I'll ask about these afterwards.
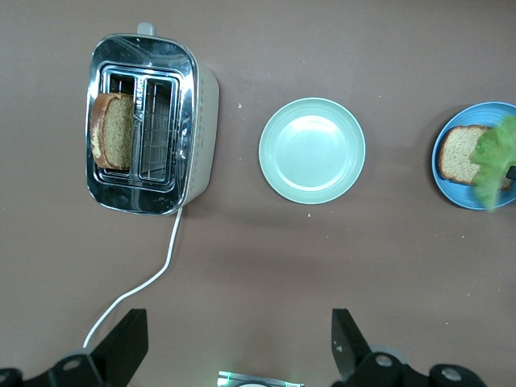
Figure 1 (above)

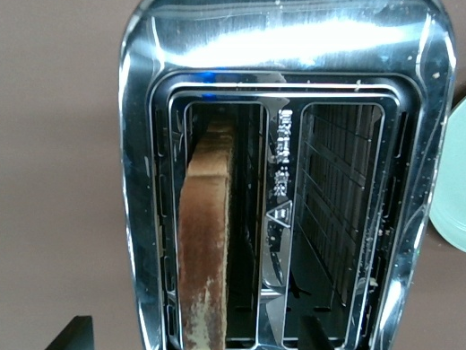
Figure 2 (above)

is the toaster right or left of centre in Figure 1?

left

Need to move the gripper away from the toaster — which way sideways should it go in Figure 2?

left

